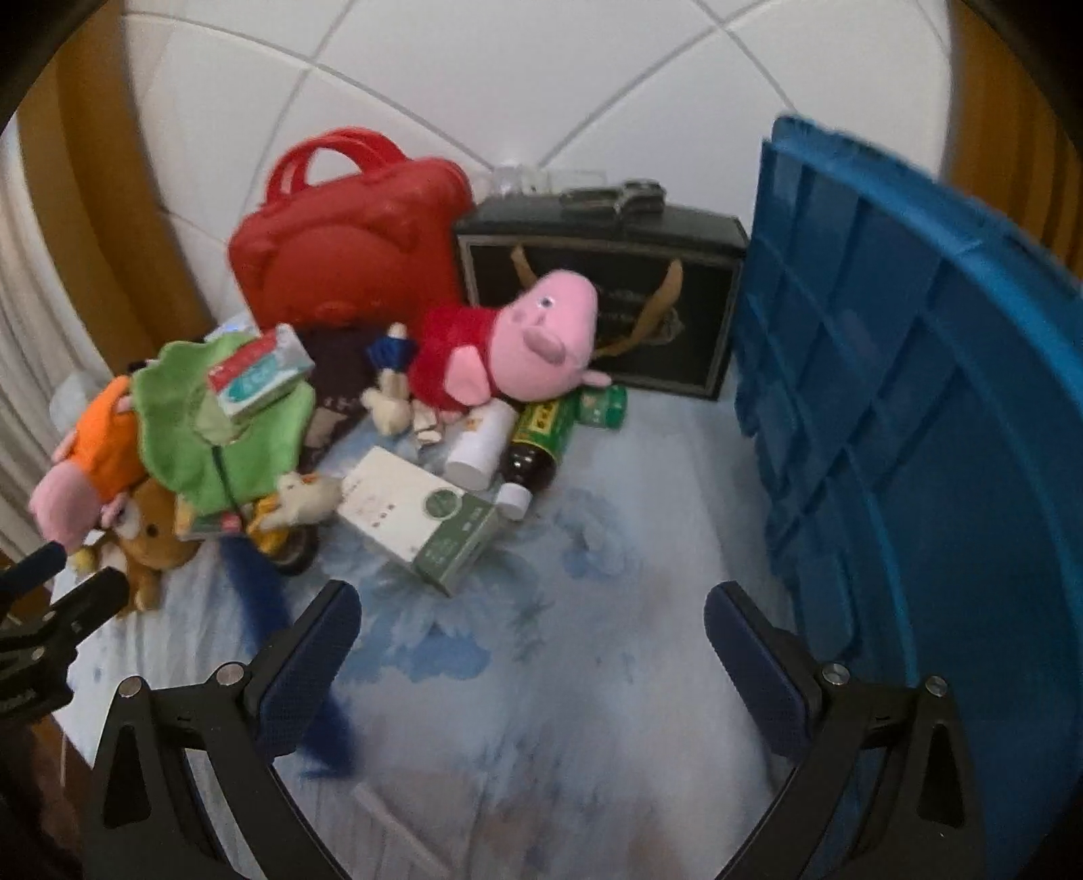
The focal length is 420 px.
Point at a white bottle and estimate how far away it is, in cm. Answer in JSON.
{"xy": [478, 441], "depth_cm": 33.8}
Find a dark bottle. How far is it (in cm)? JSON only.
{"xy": [539, 444], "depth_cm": 33.0}
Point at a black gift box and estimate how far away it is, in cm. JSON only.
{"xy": [603, 298], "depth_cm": 35.3}
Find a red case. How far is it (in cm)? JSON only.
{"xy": [352, 251], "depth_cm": 35.3}
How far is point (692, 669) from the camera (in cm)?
24.3
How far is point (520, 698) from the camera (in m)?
0.242
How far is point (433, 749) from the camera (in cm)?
22.0
